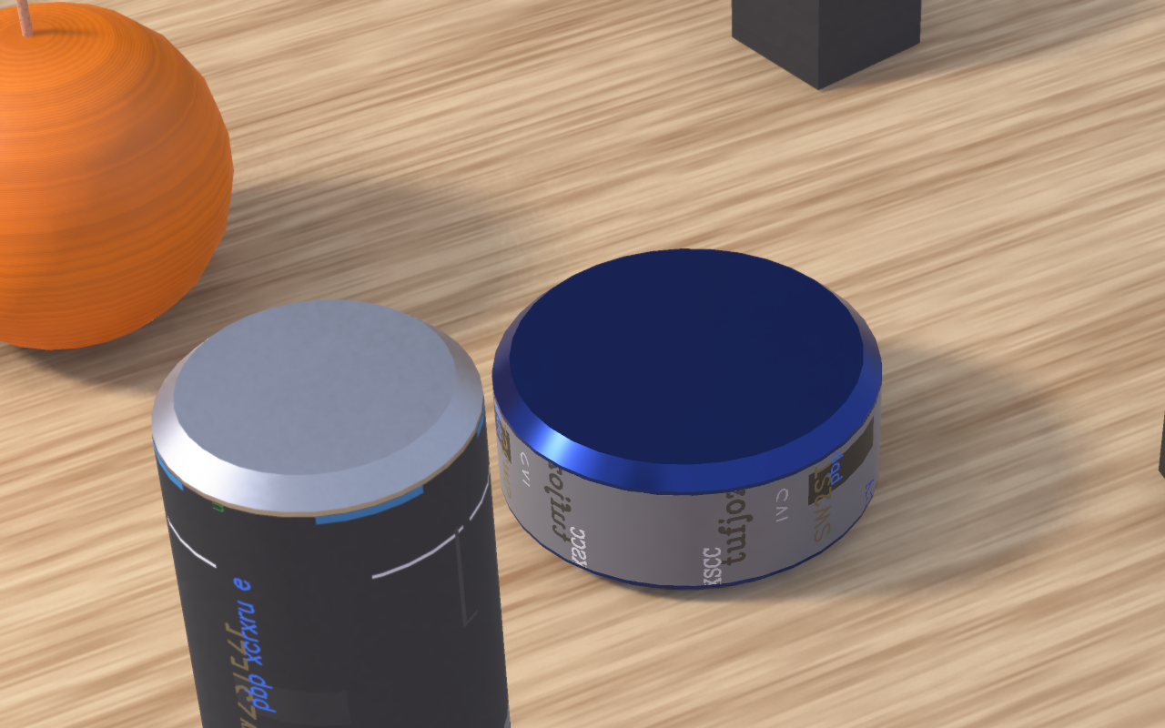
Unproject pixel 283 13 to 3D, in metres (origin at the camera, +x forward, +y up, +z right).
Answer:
(0.803, 0.100, -0.085)

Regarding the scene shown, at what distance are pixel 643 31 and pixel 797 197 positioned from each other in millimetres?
93

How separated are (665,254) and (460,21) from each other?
0.582 feet

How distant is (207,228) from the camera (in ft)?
2.162

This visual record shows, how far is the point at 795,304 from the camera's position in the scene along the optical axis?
0.625 meters

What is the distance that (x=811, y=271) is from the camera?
2.275 ft

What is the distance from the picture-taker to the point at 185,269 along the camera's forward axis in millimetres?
658

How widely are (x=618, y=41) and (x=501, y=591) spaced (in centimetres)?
22.6

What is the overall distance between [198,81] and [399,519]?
0.254 meters

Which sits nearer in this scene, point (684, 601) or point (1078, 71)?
point (684, 601)

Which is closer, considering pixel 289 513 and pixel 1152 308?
pixel 289 513

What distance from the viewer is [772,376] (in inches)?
23.80

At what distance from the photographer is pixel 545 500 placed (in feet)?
1.971

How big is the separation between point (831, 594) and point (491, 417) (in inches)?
3.86

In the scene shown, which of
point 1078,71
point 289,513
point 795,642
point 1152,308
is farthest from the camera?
point 1078,71

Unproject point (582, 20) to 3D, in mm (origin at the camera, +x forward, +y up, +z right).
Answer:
(793, 97, 0)

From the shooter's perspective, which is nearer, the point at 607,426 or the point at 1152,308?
the point at 607,426

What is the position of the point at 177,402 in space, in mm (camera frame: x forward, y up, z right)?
(445, -6, -64)

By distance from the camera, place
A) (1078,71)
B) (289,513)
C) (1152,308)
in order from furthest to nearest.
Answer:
(1078,71), (1152,308), (289,513)

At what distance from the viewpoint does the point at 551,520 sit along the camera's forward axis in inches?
23.74

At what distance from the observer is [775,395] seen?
59.9 centimetres

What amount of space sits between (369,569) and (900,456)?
224 millimetres

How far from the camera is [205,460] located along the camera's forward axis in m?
0.435
